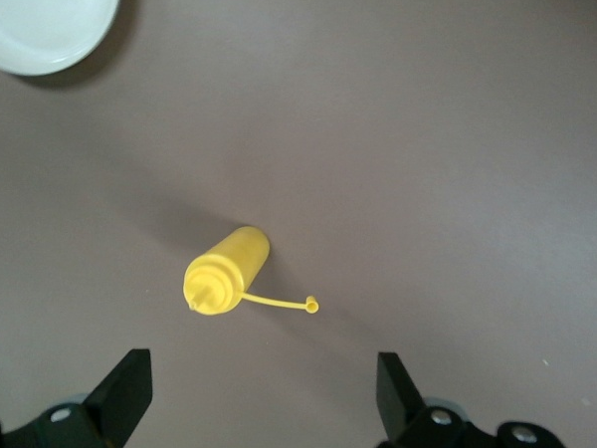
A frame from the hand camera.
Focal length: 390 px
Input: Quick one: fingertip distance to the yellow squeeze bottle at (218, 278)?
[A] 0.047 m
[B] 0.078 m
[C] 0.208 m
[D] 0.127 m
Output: D
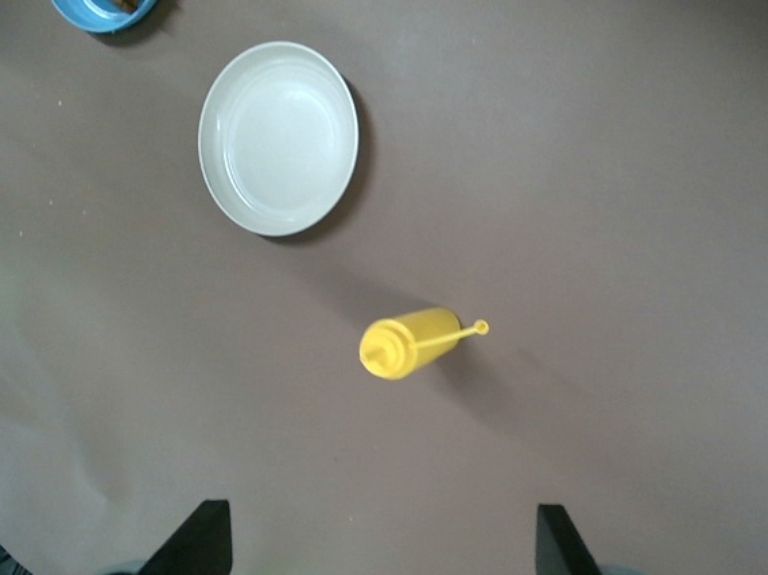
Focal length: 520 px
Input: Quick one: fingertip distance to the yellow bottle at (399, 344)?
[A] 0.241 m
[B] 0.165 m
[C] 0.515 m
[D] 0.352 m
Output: A
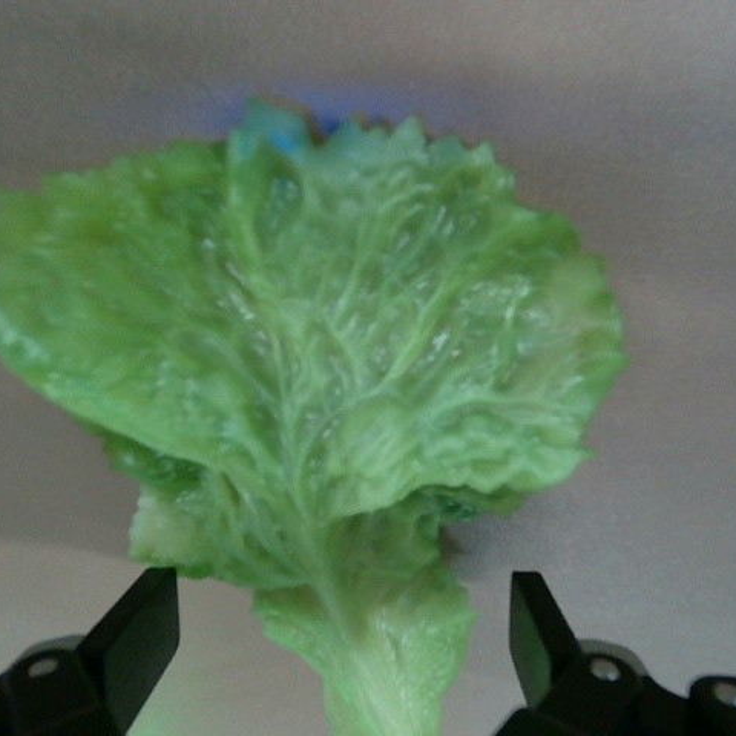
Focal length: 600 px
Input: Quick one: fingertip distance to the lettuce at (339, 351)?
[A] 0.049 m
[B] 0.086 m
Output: B
